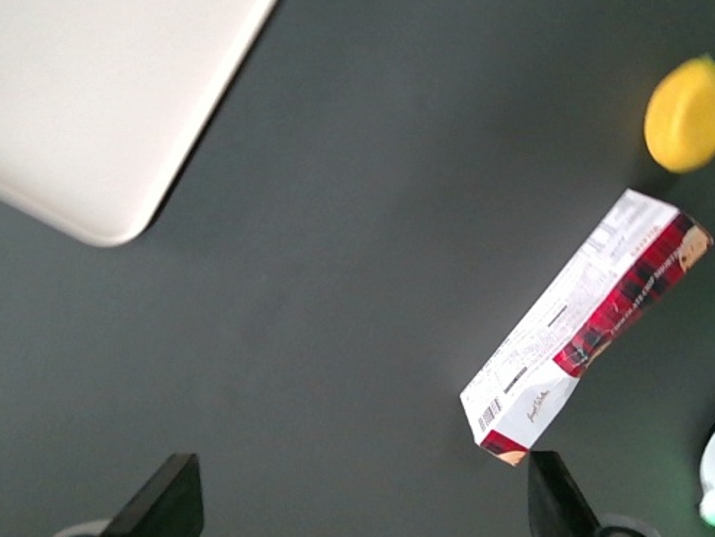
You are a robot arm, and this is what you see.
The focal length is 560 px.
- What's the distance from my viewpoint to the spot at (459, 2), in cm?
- I'd say 40.8 centimetres.
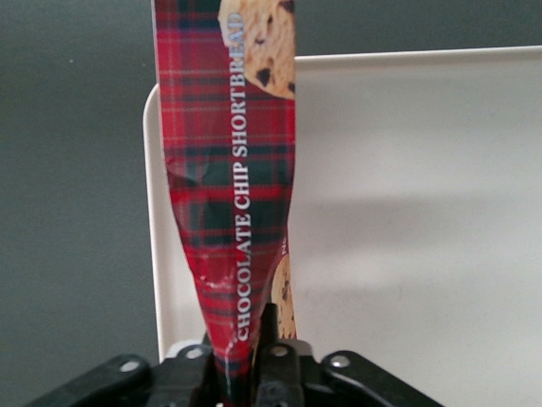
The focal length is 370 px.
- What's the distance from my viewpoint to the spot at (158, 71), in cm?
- I'd say 9.1 centimetres.
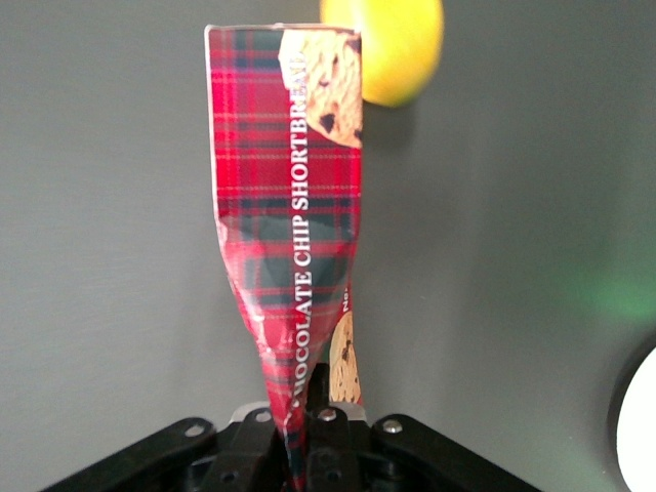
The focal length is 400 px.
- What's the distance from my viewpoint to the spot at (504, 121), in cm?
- I'd say 25.2 centimetres.
